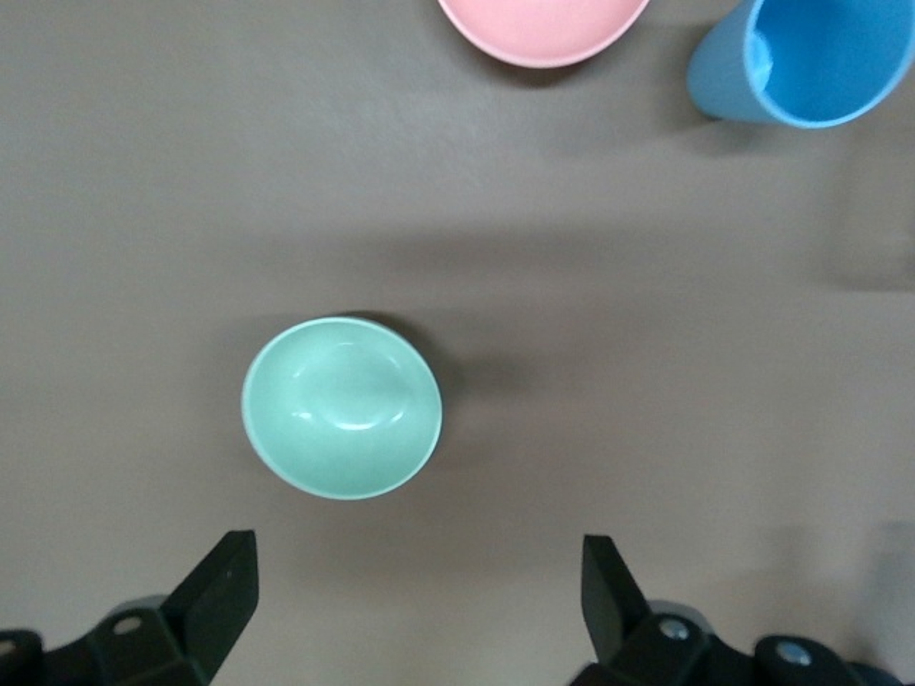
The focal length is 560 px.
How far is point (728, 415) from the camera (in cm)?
43.9
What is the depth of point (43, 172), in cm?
37.7
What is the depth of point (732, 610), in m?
0.498
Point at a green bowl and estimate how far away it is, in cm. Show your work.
Position in the image: (343, 409)
Edge pixels: (242, 408), (442, 408)
Size in pixels = 442 - 242 = 200 px
True size ~ 14.0 cm
Distance = focal length * true size / size in pixels = 560 * 14.0 / 200 = 39.2 cm
